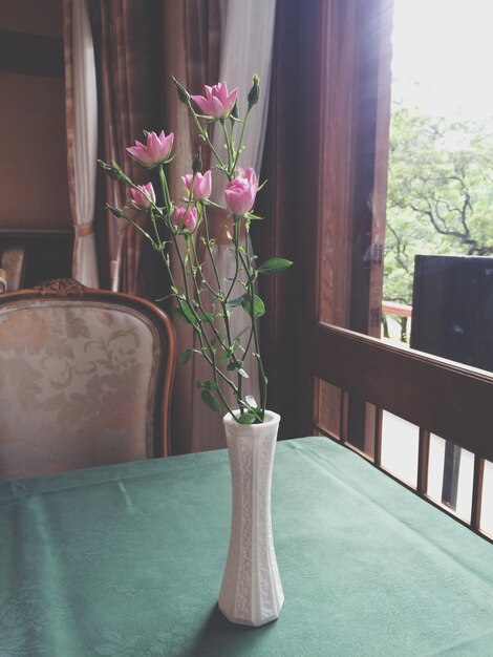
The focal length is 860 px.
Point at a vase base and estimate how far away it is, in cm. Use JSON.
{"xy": [252, 620], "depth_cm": 88.8}
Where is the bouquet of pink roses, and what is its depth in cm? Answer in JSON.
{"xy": [188, 255], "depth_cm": 84.5}
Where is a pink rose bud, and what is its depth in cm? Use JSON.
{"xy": [241, 192], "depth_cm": 78.2}
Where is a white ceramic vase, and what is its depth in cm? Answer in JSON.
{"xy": [251, 525], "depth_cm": 87.9}
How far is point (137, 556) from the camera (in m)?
1.03
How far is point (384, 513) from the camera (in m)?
1.15
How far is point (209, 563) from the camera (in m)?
1.01
